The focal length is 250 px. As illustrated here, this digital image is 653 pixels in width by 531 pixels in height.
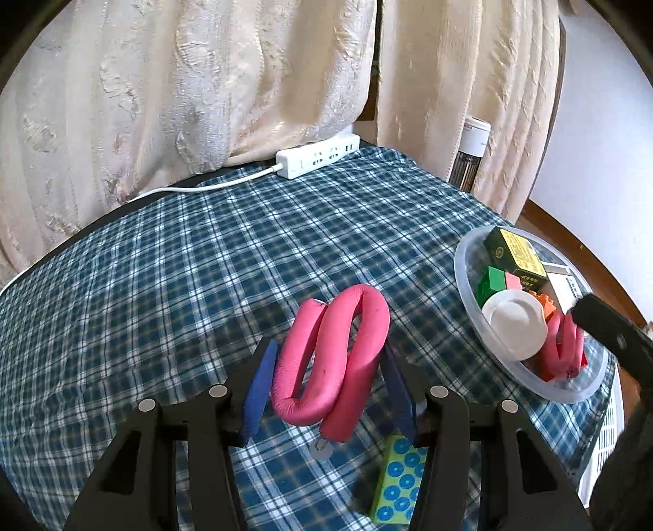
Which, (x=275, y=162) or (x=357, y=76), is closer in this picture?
(x=357, y=76)

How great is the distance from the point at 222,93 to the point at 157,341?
1.085ft

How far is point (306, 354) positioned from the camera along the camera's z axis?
0.373 feet

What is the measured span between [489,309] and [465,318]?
27 mm

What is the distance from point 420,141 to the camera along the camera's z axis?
1.657 feet

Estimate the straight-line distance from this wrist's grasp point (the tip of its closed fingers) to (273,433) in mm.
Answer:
77

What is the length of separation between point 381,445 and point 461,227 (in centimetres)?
28.1

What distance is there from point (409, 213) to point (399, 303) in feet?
0.512

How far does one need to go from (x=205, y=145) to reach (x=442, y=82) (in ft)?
1.602

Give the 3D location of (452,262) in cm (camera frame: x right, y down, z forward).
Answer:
(13.8, -1.6, 25.4)

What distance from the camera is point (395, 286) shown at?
0.752ft

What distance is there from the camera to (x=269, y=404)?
0.502 ft

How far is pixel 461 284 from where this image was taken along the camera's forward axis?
0.624ft

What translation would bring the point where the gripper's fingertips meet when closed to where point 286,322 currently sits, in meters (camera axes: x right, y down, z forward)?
(-0.033, 0.002, 0.070)

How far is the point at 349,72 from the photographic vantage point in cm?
28.4

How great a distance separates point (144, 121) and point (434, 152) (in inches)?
23.45

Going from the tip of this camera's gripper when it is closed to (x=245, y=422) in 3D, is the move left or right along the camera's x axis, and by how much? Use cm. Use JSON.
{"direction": "left", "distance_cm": 2.6}

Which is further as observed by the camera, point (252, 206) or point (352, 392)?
point (252, 206)

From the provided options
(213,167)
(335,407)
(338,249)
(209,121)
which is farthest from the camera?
(213,167)

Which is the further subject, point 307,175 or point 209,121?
point 307,175

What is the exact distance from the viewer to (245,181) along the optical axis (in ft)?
1.129

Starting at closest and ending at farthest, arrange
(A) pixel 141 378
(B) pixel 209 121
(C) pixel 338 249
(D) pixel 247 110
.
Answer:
(A) pixel 141 378
(C) pixel 338 249
(B) pixel 209 121
(D) pixel 247 110

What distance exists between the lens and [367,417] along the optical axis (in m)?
0.149

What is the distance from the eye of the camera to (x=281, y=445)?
0.134m

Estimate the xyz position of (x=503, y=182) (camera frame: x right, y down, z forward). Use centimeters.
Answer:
(85.6, -45.9, 93.6)

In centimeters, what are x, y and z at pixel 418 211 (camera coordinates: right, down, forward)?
(12.4, -8.9, 32.1)

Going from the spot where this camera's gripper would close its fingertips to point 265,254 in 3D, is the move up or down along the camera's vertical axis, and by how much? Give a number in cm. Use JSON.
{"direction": "up", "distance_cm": 5.8}
